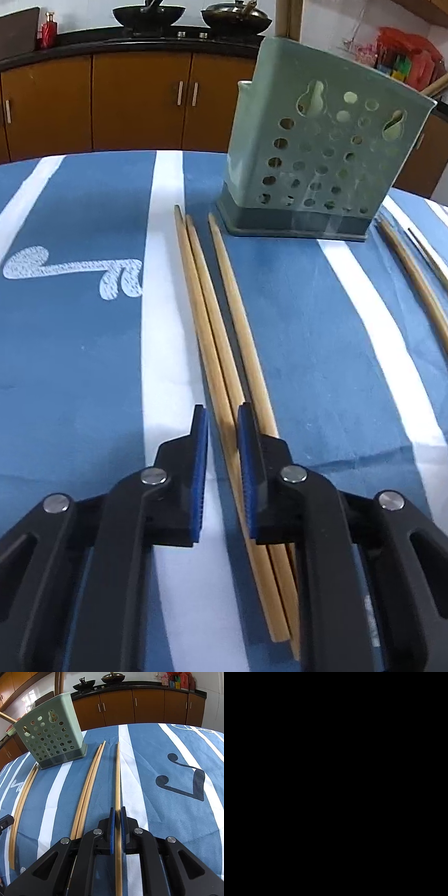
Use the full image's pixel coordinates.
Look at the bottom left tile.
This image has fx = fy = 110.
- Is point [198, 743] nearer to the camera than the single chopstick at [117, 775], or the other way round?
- The single chopstick at [117, 775].
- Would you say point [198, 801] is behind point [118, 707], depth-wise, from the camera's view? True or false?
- False.
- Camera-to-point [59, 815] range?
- 14.2 cm.
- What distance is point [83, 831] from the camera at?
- 12.2 cm.
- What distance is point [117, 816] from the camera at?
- 12.5 cm.
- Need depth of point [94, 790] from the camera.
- 16.0 cm.
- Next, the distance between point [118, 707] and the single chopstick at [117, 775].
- 124.2 cm.
